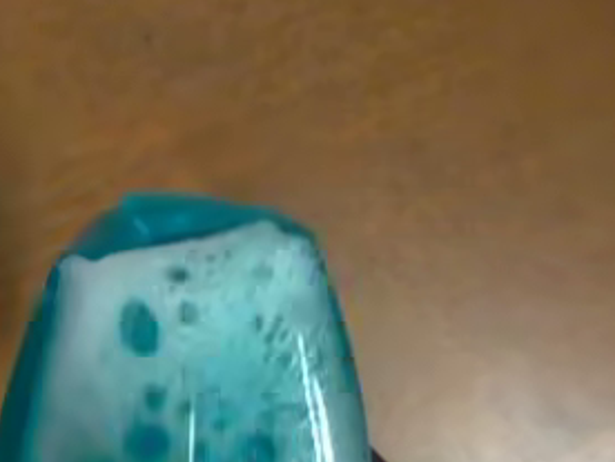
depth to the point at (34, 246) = 9.4 in
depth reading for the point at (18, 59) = 9.6 in
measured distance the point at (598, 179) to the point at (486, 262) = 2.5 in
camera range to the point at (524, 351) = 11.9 in
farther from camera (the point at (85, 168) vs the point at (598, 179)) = the point at (598, 179)
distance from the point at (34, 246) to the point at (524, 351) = 7.6 in
